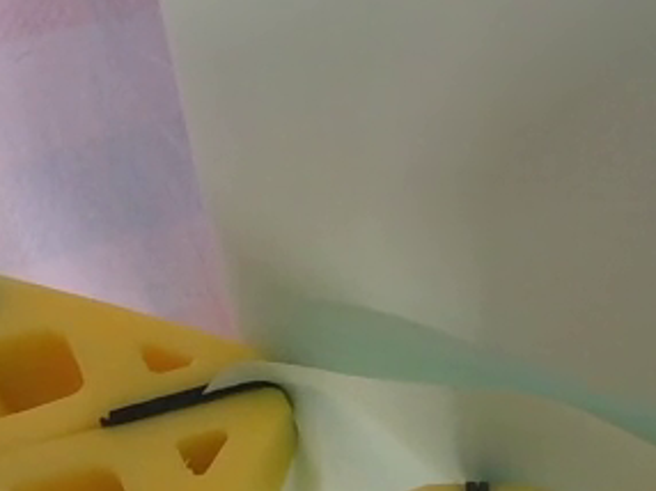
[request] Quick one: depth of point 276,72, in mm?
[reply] Depth: 100 mm.
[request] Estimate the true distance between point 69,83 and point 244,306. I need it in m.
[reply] 0.049 m
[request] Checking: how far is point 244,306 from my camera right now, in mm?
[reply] Roughly 124 mm from the viewpoint.
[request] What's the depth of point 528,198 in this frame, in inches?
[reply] Somewhere near 3.0 in.
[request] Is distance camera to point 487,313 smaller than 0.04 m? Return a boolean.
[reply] False
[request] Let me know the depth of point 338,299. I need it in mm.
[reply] The camera is 105 mm from point 338,299.
